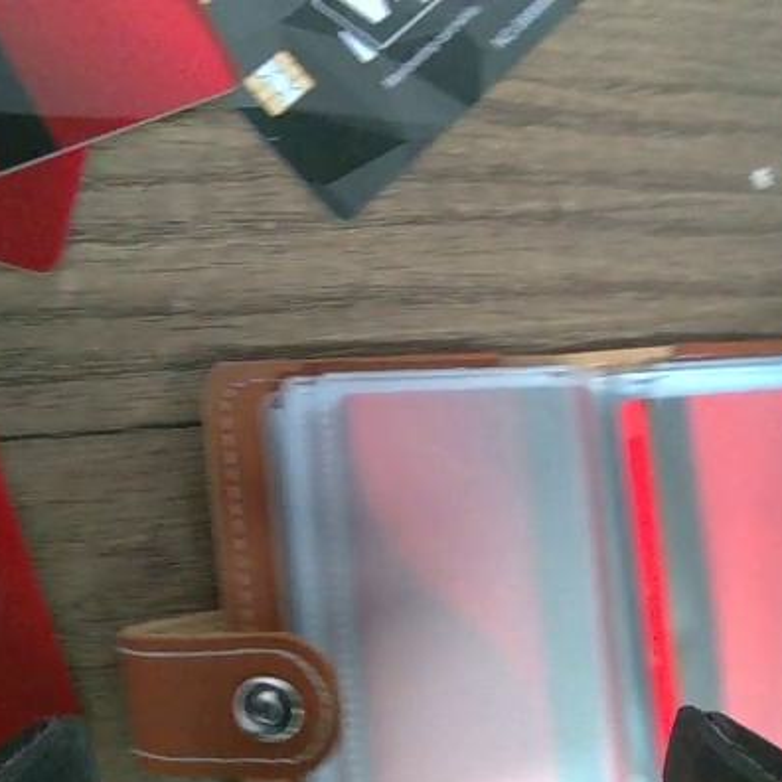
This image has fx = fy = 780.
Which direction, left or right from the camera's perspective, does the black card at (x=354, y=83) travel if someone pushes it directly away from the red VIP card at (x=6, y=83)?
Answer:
Right.
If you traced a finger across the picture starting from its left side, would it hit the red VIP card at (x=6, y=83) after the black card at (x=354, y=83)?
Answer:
No.
